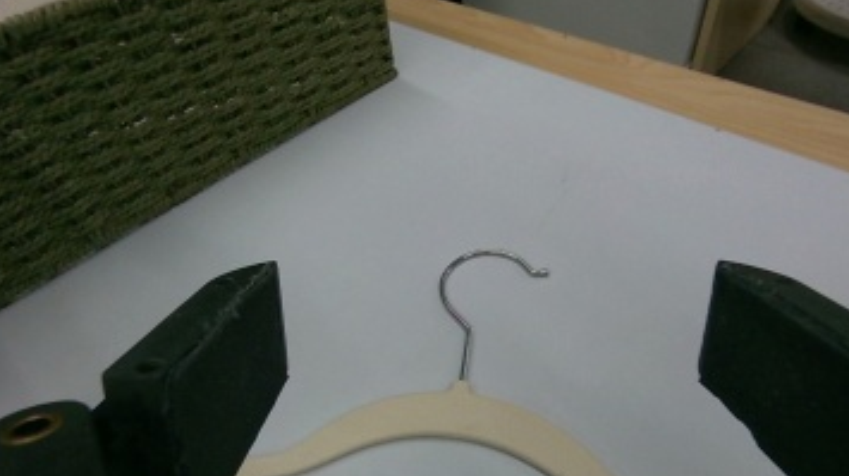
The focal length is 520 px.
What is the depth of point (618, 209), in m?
0.282
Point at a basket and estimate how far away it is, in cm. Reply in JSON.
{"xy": [118, 94], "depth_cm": 26.5}
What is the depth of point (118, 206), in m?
0.290
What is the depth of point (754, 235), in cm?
26.0
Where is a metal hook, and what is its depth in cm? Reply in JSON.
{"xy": [536, 273], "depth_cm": 25.5}
